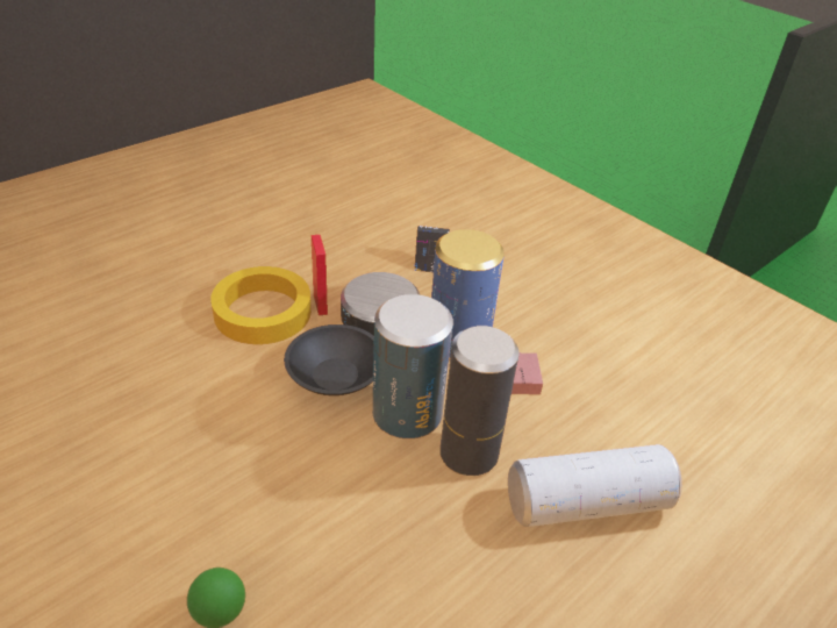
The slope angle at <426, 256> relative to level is 90 deg.
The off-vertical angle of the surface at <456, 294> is 0 deg.
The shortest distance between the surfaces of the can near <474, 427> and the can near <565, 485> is 0.019 m.
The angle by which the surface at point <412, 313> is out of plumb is 90 deg.
